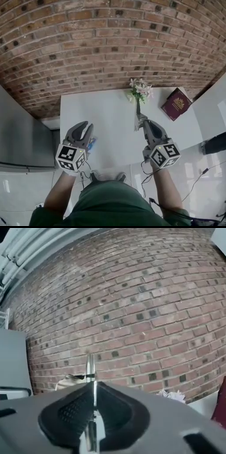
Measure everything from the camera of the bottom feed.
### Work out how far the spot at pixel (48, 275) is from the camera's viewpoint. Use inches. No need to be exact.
It's roughly 29in from the lens.

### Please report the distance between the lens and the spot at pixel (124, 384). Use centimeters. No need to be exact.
Approximately 53cm.

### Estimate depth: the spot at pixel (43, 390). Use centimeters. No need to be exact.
Somewhere near 64cm.

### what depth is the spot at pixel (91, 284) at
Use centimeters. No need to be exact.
61cm, roughly.

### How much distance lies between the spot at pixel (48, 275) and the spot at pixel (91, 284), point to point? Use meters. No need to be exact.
Estimated: 0.66m.

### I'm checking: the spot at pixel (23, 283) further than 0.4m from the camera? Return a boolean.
True

